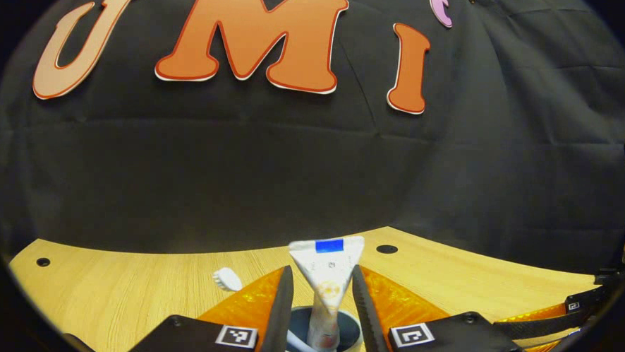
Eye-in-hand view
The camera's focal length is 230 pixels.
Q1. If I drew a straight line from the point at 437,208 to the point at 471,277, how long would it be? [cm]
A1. 42.5 cm

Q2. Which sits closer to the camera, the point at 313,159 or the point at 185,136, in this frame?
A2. The point at 185,136

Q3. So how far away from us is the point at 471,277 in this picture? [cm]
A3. 36.3 cm

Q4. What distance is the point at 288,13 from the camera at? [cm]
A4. 38.8 cm

